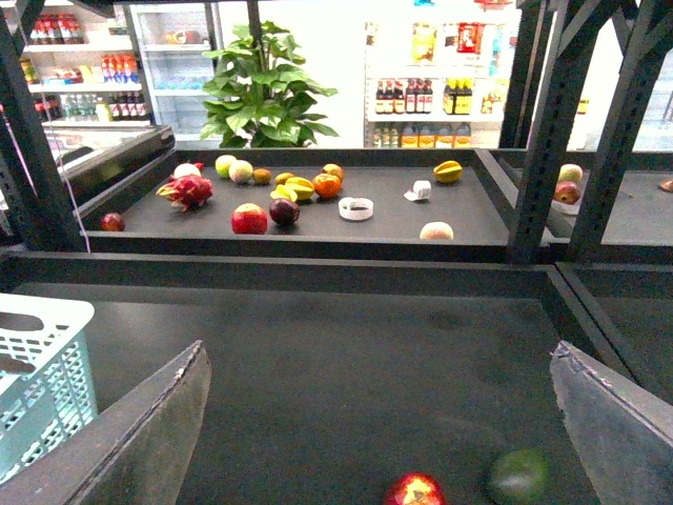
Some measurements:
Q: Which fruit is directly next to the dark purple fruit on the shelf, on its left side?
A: A red apple is next to the dark purple fruit, on its left.
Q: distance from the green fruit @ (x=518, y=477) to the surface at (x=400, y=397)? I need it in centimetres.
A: 20.7
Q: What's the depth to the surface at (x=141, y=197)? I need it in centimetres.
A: 135.8
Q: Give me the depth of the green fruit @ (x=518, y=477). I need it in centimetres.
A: 47.3
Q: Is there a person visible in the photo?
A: No
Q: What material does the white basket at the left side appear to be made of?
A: Plastic
